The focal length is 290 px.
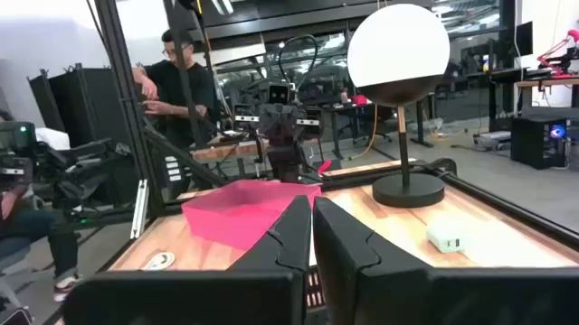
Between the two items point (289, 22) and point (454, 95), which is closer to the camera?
point (289, 22)

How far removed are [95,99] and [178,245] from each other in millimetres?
2784

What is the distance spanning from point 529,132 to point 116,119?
14.632 ft

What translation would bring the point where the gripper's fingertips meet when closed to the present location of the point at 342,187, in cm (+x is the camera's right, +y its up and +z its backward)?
(13.4, -5.2, -67.7)

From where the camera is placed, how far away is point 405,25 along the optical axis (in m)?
0.569

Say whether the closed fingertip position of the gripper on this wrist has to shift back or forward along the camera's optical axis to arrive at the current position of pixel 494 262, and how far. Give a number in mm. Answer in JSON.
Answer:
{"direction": "forward", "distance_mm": 294}

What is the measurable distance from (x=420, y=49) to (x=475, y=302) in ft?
2.009

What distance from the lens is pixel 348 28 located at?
4.675m

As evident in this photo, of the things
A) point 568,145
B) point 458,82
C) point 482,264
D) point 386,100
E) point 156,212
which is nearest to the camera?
point 482,264

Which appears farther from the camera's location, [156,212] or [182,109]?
[182,109]

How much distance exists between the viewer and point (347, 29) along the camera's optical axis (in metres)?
4.670

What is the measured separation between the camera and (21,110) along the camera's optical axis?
125.79 inches

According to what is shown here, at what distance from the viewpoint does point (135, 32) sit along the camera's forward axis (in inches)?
134.36

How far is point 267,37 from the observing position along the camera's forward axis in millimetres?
4595

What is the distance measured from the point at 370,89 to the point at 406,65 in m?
0.080

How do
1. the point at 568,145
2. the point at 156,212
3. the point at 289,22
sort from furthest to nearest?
the point at 289,22 → the point at 568,145 → the point at 156,212

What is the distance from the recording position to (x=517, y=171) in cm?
319.7

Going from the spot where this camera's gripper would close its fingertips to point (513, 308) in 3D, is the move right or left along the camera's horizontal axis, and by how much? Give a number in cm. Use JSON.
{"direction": "right", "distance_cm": 1.8}

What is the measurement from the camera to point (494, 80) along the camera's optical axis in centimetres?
409.2

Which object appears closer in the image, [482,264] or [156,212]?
[482,264]

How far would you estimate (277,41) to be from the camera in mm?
4639

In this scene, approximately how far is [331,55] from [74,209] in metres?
4.461

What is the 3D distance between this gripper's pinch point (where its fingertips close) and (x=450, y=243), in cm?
42.8

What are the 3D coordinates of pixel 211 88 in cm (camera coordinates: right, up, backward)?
(-57.6, 54.8, -220.9)

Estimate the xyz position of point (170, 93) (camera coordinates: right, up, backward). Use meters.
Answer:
(-0.848, 0.488, -2.119)

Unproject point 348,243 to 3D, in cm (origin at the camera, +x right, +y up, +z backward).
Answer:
(1.5, -2.0, -7.2)

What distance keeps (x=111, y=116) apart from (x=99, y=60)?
89.8 cm
